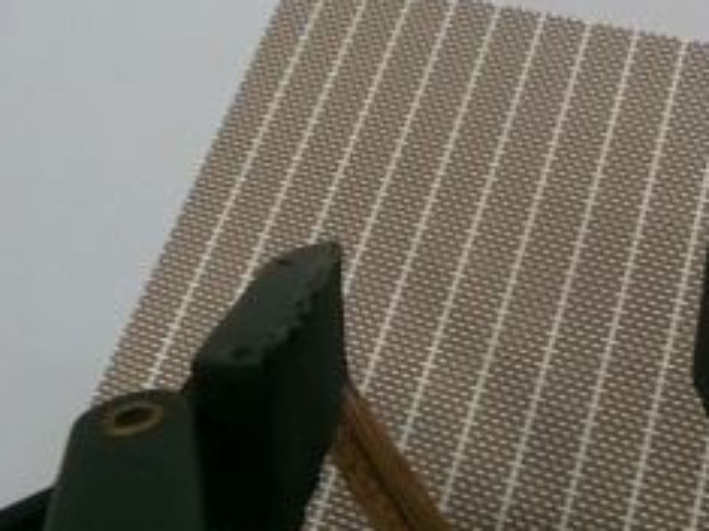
distance from camera to the brown-and-white striped woven placemat seen at (610, 239)? 148 millimeters.
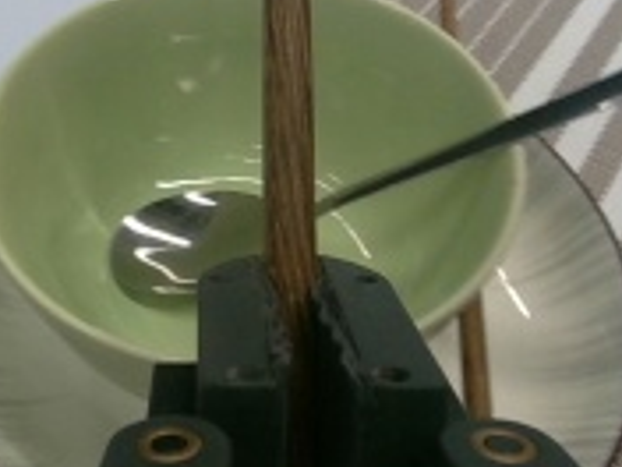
distance from camera to the green bowl seen at (58, 157)? 197 millimeters.
